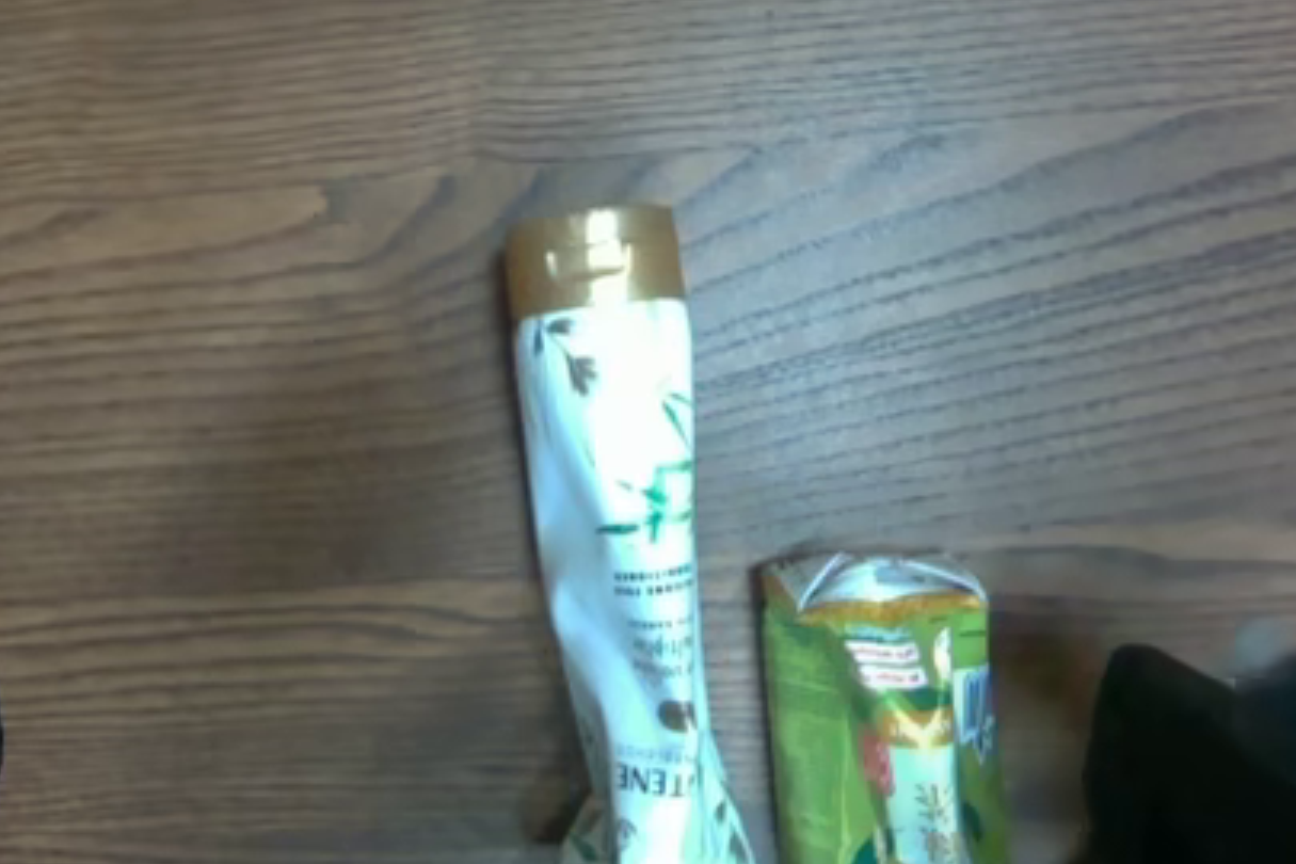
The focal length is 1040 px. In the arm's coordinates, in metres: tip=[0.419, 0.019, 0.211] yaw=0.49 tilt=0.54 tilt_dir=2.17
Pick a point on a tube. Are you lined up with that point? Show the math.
Tube: at (622, 555)
Where the gripper would land: (562, 523)
Gap right in the image ~ 0.015 m
Gap up in the image ~ -0.006 m
Image right, in the arm's axes = (cos(yaw), sin(yaw)) = (cos(0.49), sin(0.49)) = (0.882, 0.471)
Image up, in the arm's axes = (-sin(yaw), cos(yaw)) = (-0.471, 0.882)
Move = gap right * image right + gap up * image up = 0.015 * (0.882, 0.471) + (-0.006) * (-0.471, 0.882) = (0.016, 0.002) m
New position = tip + move = (0.419, 0.019) + (0.016, 0.002) = (0.435, 0.021) m
Length of the move = sqrt(0.016**2 + 0.002**2) = 0.016 m
Lined up (within 0.02 m)? 0.016 < 0.02, so yes
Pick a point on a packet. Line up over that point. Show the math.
Packet: at (875, 737)
Where the gripper would land: (562, 523)
Gap right in the image ~ 0.080 m
Gap up in the image ~ -0.053 m
Image right, in the arm's axes = (cos(yaw), sin(yaw)) = (cos(0.49), sin(0.49)) = (0.882, 0.471)
Image up, in the arm's axes = (-sin(yaw), cos(yaw)) = (-0.471, 0.882)
Move = gap right * image right + gap up * image up = 0.080 * (0.882, 0.471) + (-0.053) * (-0.471, 0.882) = (0.096, -0.009) m
New position = tip + move = (0.419, 0.019) + (0.096, -0.009) = (0.515, 0.010) m
Length of the move = sqrt(0.096**2 + (-0.009)**2) = 0.096 m
Lined up already (within 0.02 m)? 0.096 >= 0.02, so no
